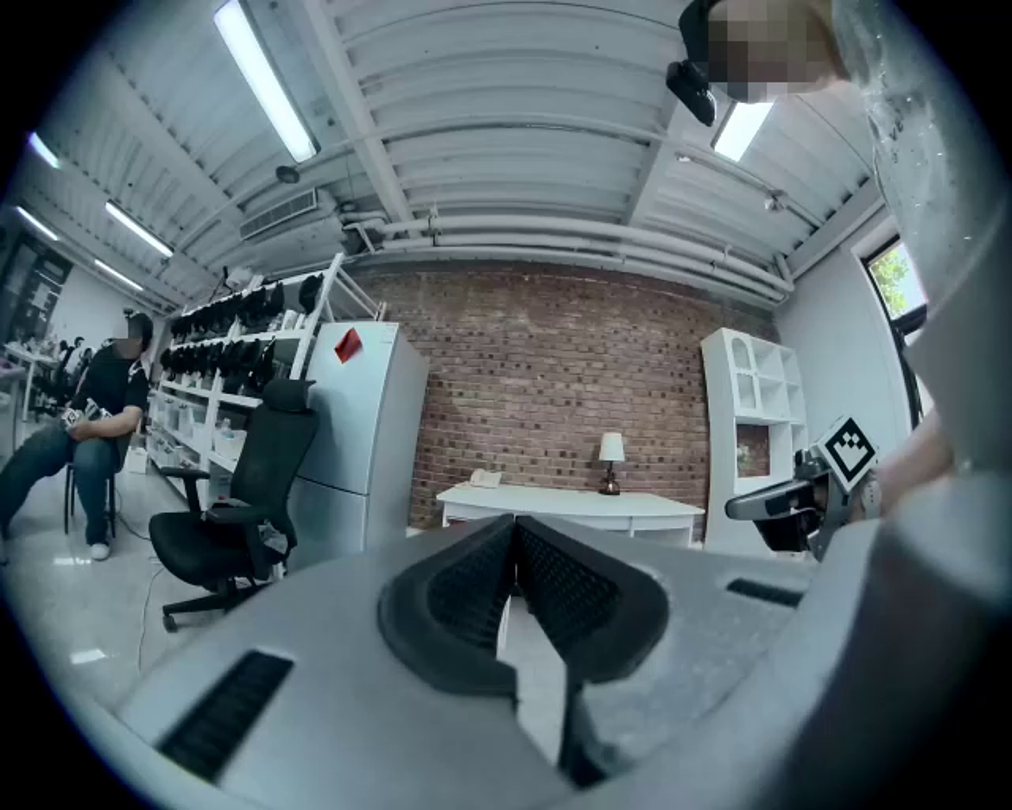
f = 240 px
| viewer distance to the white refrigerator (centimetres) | 92.6 |
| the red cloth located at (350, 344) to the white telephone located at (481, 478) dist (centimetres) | 101.6 |
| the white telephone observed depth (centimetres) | 134.2 |
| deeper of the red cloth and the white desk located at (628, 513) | red cloth |
